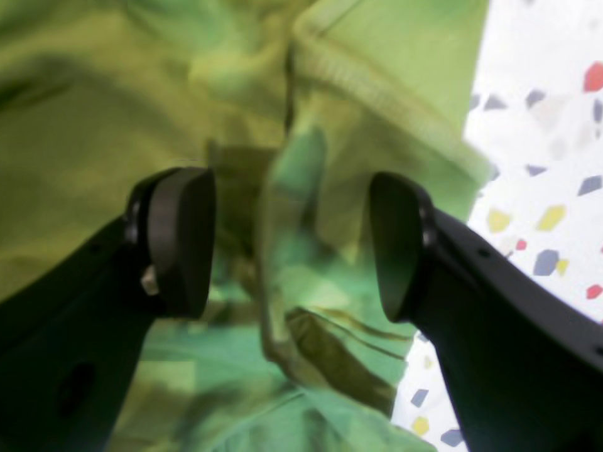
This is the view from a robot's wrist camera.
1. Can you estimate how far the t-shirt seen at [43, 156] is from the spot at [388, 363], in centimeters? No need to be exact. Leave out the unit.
15
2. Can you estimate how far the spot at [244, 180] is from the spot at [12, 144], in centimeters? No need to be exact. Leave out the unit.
7
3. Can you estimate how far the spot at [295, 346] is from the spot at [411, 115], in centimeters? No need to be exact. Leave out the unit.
9
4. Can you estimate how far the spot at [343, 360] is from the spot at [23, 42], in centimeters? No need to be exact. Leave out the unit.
15
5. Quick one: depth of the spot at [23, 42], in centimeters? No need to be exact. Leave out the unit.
9
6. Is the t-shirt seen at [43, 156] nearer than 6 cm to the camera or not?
no
